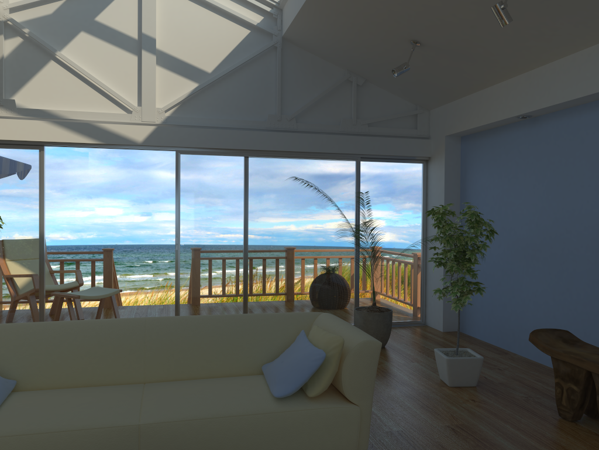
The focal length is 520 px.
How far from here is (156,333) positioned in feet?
10.1

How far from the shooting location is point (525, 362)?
464cm

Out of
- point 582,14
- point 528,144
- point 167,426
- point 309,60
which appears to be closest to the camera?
point 167,426

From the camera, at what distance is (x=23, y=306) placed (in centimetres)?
515

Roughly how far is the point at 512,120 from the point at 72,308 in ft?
16.1

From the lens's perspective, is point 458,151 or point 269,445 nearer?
point 269,445

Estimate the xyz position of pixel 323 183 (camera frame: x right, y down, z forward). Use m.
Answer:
(0.27, -0.47, 5.86)

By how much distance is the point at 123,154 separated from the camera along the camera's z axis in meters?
11.5

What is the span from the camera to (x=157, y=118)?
5.37 m

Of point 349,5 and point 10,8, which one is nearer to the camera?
point 349,5

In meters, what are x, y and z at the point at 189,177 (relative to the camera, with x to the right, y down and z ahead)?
(-1.17, -0.50, 5.48)

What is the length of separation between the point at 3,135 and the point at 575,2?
16.2ft

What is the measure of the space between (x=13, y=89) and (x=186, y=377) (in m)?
3.69

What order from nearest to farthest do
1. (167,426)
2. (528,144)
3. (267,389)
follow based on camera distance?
(167,426) < (267,389) < (528,144)

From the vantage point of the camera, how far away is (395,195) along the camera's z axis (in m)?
6.13

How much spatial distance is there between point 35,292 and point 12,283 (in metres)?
0.23

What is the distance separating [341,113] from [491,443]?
12.9 ft

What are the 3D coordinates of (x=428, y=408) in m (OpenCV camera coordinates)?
(0.87, 1.24, 3.50)

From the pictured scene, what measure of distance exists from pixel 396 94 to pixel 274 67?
4.80ft

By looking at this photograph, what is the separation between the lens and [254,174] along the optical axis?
5.66m

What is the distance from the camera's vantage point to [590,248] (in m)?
4.07

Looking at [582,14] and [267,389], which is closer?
[267,389]

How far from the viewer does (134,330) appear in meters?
3.08
